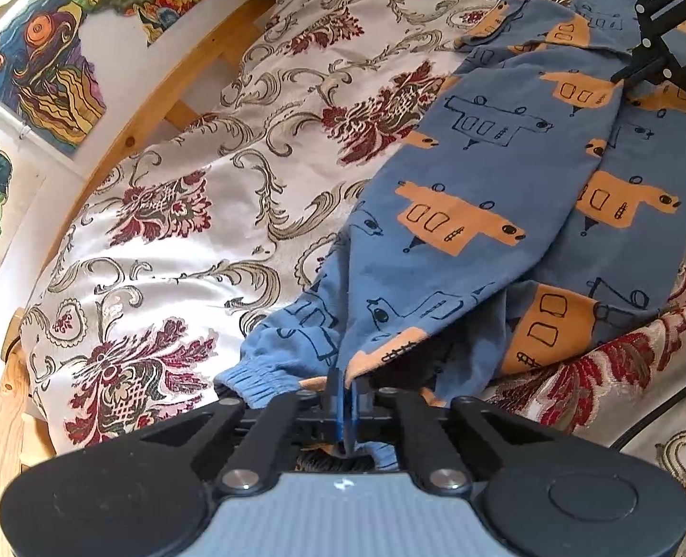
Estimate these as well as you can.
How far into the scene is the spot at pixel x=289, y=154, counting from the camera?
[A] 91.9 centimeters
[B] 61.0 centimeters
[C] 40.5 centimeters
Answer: C
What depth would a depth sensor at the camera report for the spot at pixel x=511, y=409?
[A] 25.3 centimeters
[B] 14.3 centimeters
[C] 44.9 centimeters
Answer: B
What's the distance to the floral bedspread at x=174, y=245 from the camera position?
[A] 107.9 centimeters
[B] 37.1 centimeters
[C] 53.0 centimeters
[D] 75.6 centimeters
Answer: B
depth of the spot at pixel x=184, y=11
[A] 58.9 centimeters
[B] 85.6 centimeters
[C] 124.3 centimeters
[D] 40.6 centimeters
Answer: A
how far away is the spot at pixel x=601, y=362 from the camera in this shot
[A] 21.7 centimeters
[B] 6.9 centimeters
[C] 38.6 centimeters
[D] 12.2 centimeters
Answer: D
